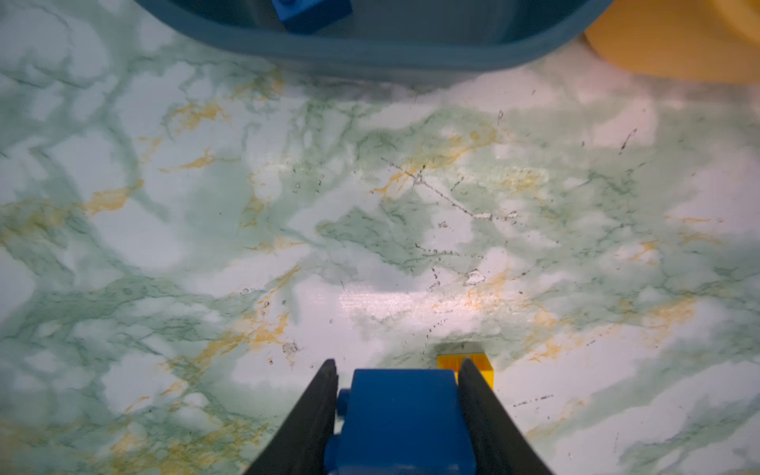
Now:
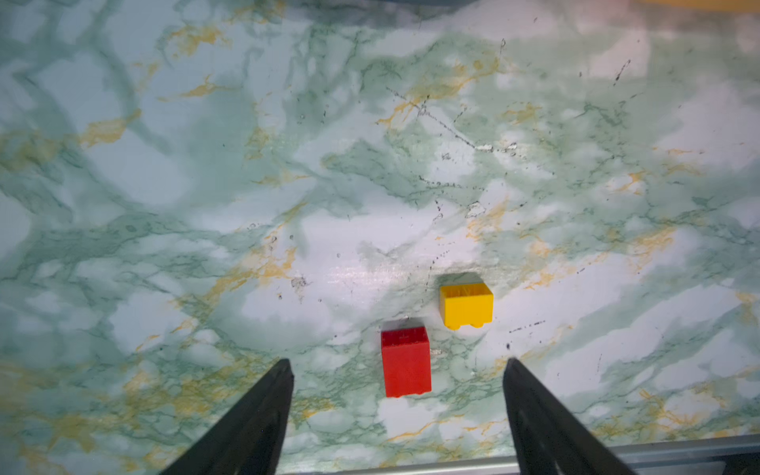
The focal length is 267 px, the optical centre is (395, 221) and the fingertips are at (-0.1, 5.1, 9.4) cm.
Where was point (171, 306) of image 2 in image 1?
[162, 368]
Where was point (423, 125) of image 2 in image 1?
[419, 194]
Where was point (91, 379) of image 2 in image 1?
[80, 439]
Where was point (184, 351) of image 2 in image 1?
[172, 414]
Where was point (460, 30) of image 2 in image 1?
[456, 103]
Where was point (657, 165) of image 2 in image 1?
[672, 234]
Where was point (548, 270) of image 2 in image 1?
[555, 341]
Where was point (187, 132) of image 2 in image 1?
[186, 201]
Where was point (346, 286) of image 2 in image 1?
[339, 353]
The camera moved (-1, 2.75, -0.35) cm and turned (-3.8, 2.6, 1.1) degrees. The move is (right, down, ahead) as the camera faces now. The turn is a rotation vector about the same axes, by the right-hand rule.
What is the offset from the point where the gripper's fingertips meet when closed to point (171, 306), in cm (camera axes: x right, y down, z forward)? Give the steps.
In image 1: (162, 368)
Lens distortion: small, but non-square pixels can throw off triangulation
Depth by eye ≈ 17.0 cm
Right of the camera ≈ -14.4 cm
Down from the camera ≈ 5.1 cm
Offset = (right, down, depth) - fingertips = (-14.4, 5.1, 17.0) - (-0.1, 5.1, 9.4) = (-14.3, 0.0, 7.6) cm
Would closing now pinch that exact spot? no
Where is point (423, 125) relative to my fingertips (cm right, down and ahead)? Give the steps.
In image 1: (419, 194)
Lens distortion: small, but non-square pixels can throw off triangulation
Depth by eye ≈ 15.5 cm
Right of the camera ≈ 1.6 cm
Down from the camera ≈ -5.2 cm
Offset = (right, down, depth) - fingertips = (1.6, -5.2, 15.5) - (-0.1, 5.1, 9.4) = (1.7, -10.3, 6.1) cm
Would closing now pinch that exact spot? no
